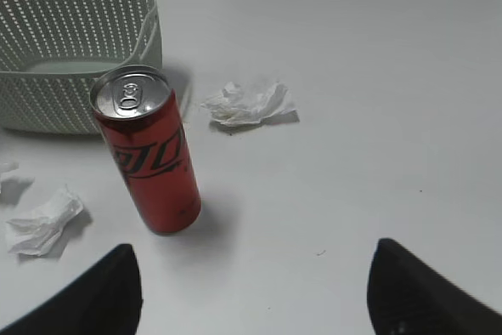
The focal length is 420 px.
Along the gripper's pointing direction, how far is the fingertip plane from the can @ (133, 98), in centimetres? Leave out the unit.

18.3

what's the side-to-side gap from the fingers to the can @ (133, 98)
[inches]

3.1 to the left

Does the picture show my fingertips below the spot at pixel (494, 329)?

no

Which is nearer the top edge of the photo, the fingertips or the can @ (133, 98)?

the can @ (133, 98)

